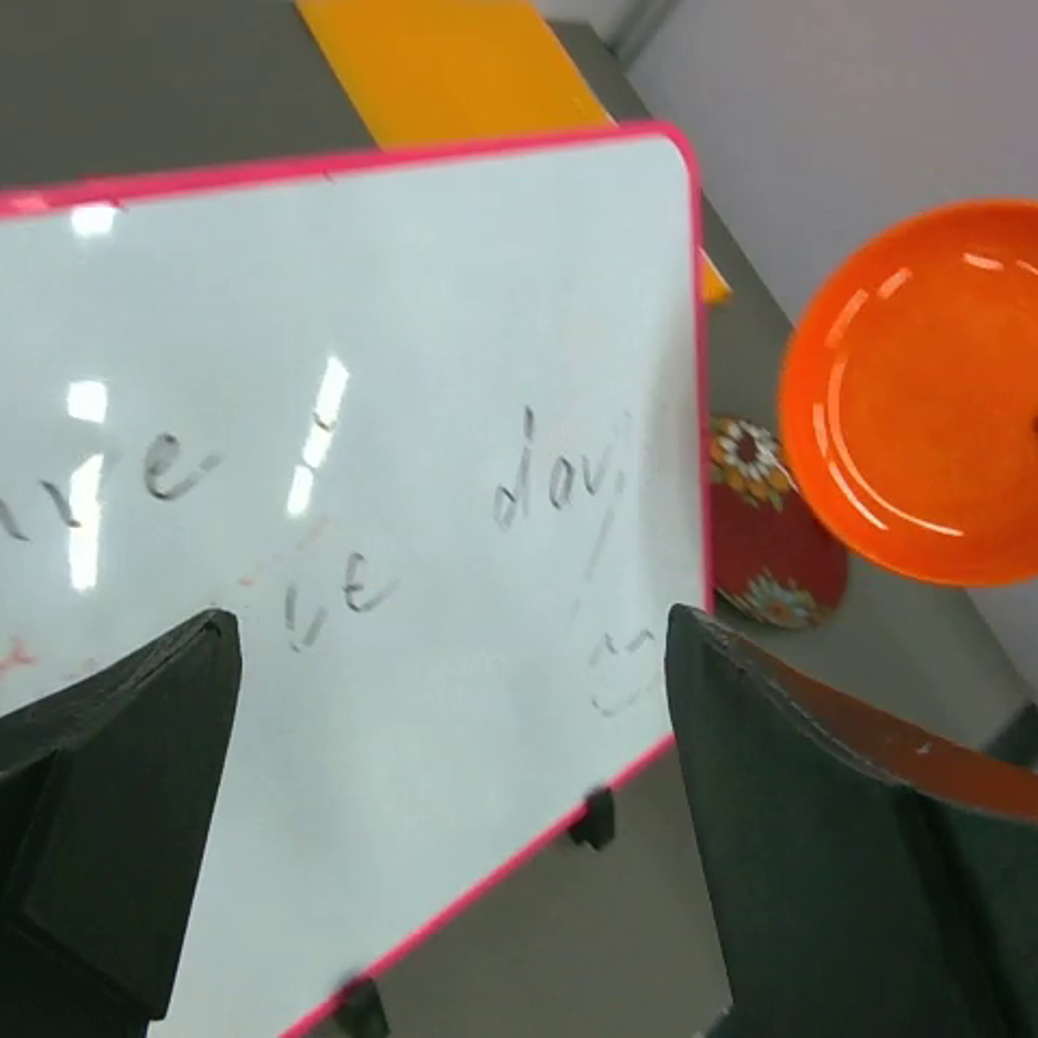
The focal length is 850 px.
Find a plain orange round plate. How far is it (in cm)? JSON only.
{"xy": [974, 318], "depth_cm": 33.8}
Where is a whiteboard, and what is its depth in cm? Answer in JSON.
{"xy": [362, 405], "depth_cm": 27.8}
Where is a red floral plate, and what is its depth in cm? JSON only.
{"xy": [781, 567], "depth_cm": 56.9}
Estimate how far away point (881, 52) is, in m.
0.653
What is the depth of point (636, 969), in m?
0.410
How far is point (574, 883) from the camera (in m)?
0.414
